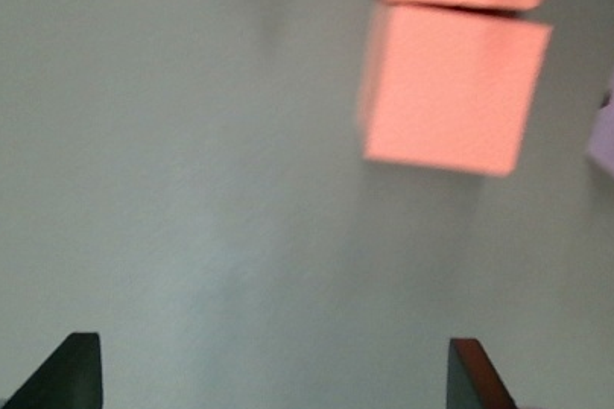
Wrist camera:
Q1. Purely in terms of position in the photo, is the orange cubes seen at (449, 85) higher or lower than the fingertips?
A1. The orange cubes seen at (449, 85) is higher in the photo.

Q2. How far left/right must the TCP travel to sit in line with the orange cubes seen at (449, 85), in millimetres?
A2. It comes to 62 millimetres right.

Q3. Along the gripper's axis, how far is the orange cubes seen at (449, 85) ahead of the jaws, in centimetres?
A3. 6.7 centimetres forward.

